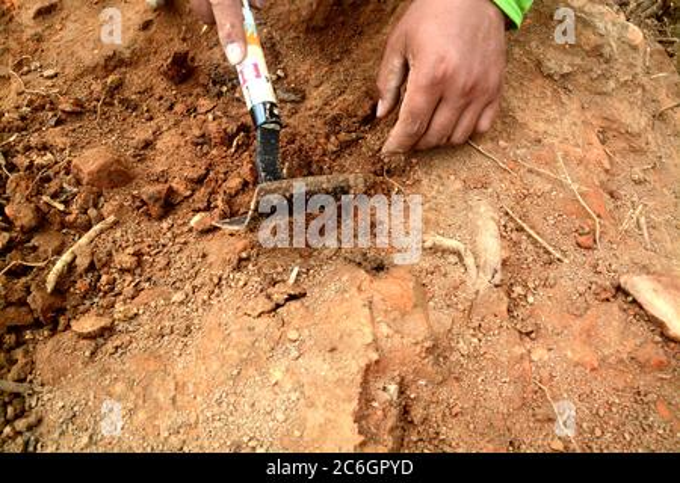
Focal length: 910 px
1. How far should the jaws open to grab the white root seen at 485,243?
~1.9 cm
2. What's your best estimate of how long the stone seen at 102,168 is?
~4.9 cm
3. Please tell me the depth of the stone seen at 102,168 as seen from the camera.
~72.5 cm
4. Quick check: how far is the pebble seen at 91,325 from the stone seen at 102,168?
~13.5 cm
